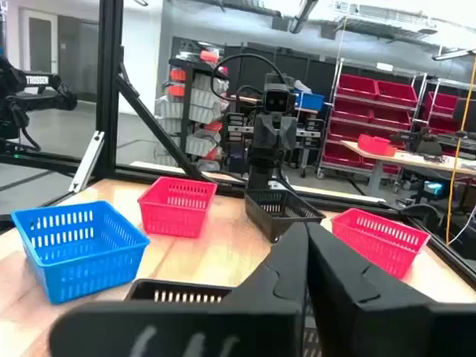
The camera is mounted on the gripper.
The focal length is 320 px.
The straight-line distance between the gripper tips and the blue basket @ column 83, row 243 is 44.3 cm.
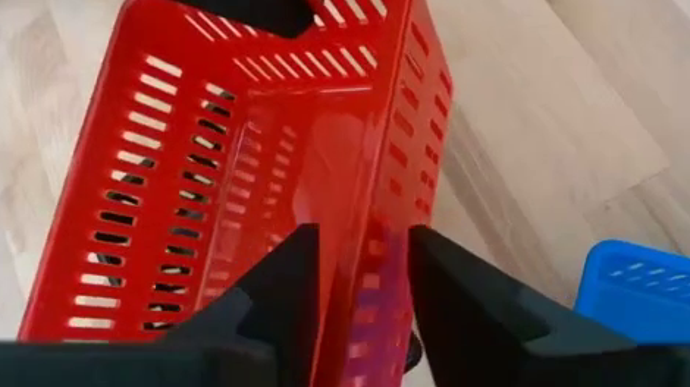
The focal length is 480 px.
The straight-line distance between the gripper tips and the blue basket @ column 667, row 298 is 16.9 cm.
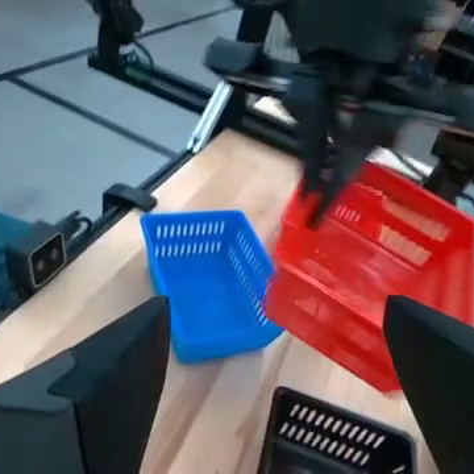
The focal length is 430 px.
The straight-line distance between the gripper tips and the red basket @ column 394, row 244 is 25.6 cm.
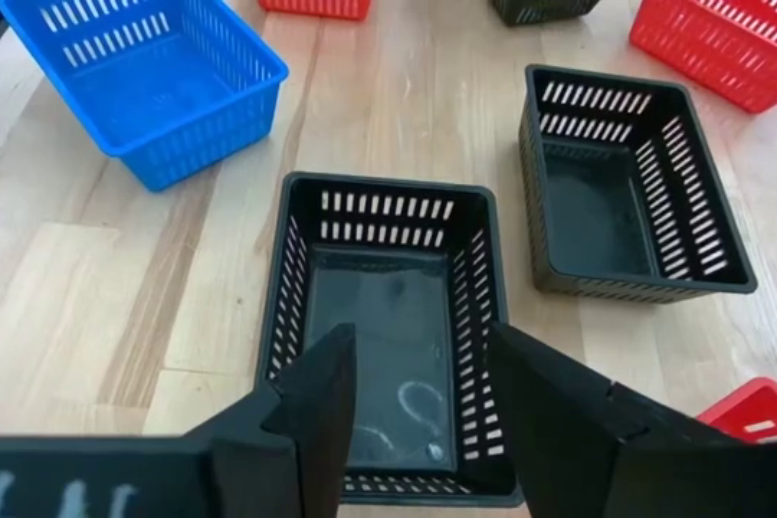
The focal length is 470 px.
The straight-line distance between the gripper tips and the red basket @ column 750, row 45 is 40.0 cm.
